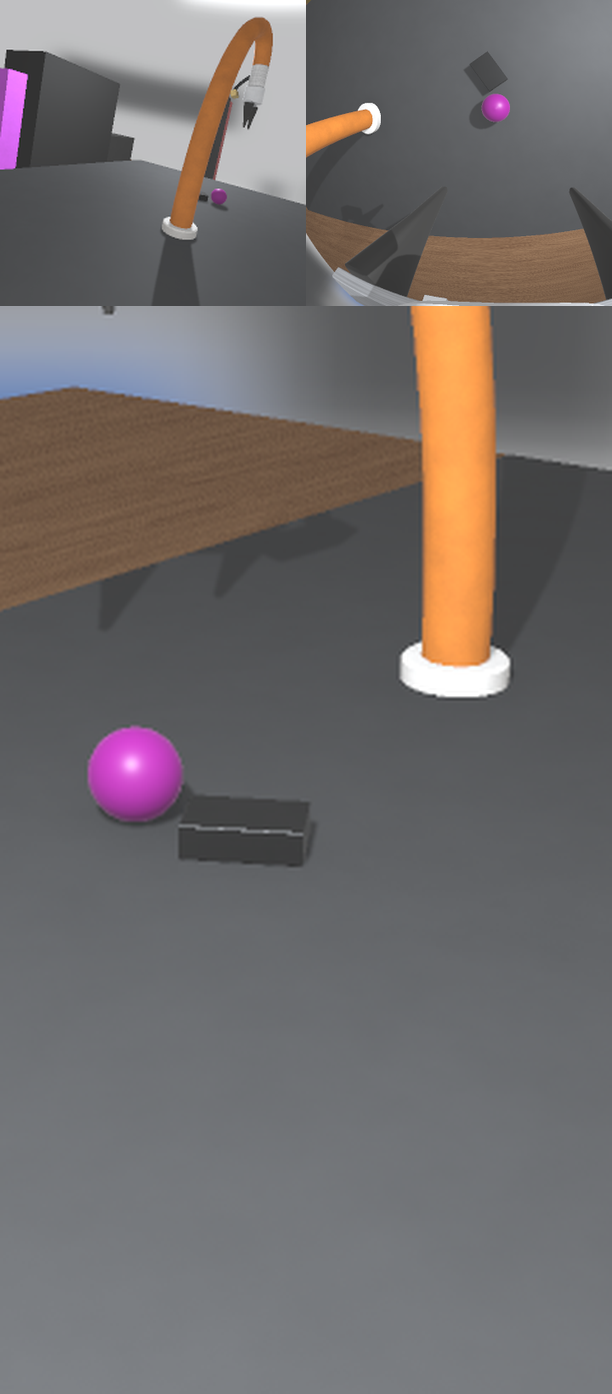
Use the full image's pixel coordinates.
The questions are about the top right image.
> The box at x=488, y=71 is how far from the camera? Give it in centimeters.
about 35.6 cm
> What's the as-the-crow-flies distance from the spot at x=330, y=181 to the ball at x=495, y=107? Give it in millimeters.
about 760 mm
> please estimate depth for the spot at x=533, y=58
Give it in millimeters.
about 340 mm
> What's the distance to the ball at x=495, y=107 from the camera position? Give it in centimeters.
about 34.0 cm
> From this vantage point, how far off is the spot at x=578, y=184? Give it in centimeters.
about 40.4 cm
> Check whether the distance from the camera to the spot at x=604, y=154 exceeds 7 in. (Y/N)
Y
